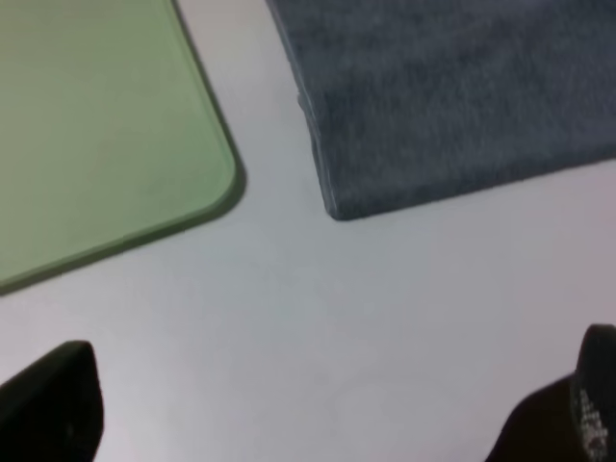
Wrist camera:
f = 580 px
The estimated depth of the surface at (163, 76) from the camera is 18.1 in.
Straight-line distance, the surface at (372, 441) to the surface at (163, 76): 12.1 in.
In this image, the depth of the surface at (264, 381) is roughly 14.0 in.
The camera depth at the surface at (372, 441) is 13.4 in.
The camera sees the surface at (459, 392) at a depth of 13.8 in.
The camera is separated from the surface at (145, 398) by 14.0 in.
The depth of the surface at (121, 83) is 18.0 in.
